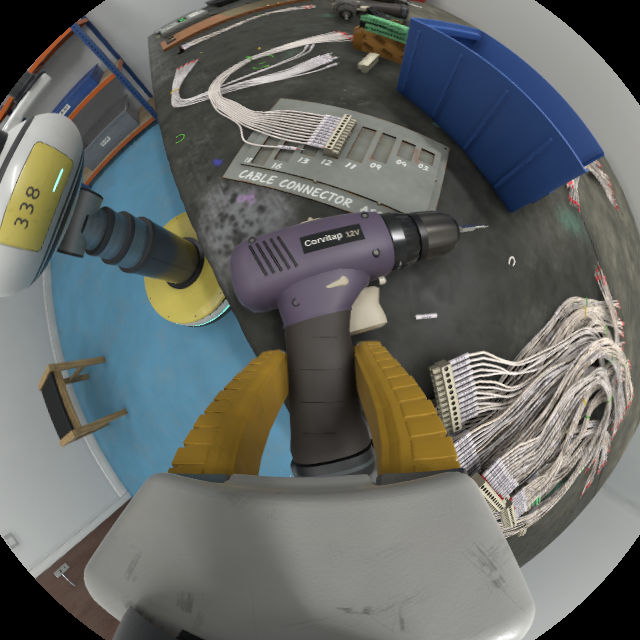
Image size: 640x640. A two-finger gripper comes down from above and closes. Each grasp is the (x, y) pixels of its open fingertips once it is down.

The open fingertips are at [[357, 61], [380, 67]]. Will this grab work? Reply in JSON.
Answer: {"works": true}

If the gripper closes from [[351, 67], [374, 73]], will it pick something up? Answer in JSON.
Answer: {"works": true}

